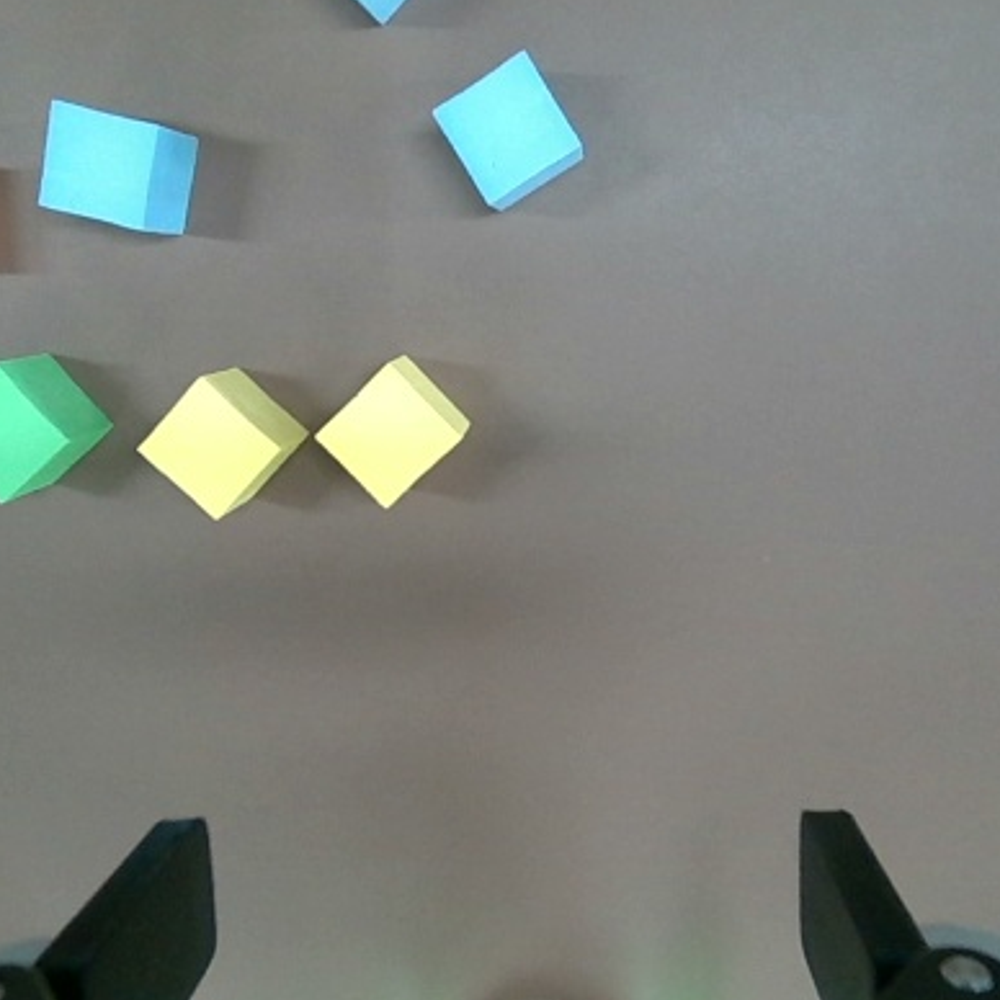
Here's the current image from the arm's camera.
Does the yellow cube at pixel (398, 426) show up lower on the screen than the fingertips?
no
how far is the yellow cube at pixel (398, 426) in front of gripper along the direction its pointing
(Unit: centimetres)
41.9
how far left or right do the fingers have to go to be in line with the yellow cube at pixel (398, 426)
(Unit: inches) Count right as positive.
-3.4
